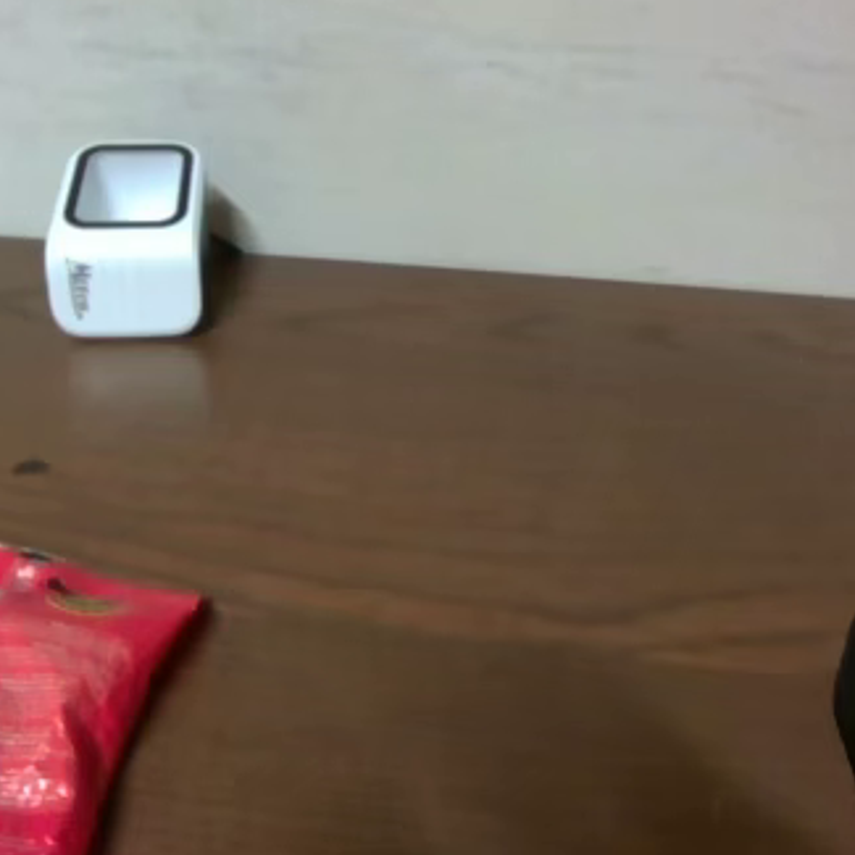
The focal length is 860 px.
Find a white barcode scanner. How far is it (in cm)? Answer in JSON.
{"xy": [124, 240], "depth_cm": 47.8}
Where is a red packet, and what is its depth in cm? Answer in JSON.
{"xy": [72, 630], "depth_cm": 27.1}
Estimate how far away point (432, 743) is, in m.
0.28
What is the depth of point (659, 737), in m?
0.28
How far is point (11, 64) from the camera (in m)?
0.58
